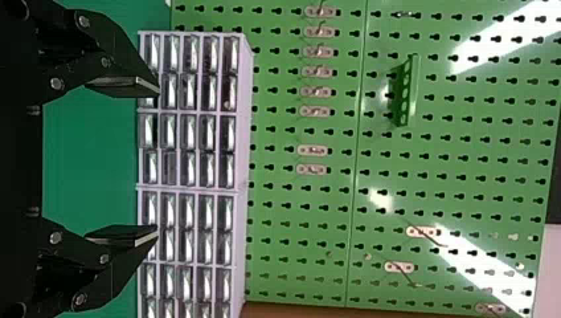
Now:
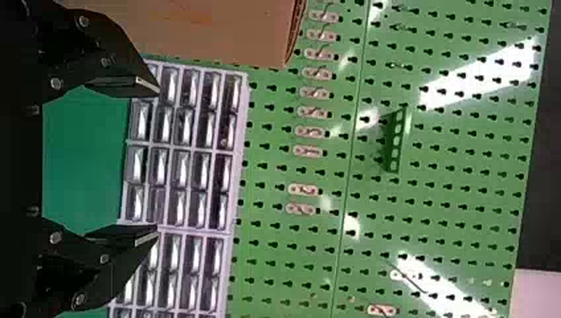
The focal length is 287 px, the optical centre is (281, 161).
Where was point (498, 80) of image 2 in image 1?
out of view
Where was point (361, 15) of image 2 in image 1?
out of view
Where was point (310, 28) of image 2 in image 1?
out of view
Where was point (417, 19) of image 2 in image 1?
out of view
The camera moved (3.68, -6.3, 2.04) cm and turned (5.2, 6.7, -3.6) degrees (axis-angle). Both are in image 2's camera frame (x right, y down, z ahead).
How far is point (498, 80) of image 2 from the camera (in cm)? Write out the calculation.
Same point in image 1: out of view, so can't triangulate
Depth ≈ 74.3 cm
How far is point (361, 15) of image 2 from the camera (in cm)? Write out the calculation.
Same point in image 1: out of view, so can't triangulate
Depth ≈ 72.9 cm
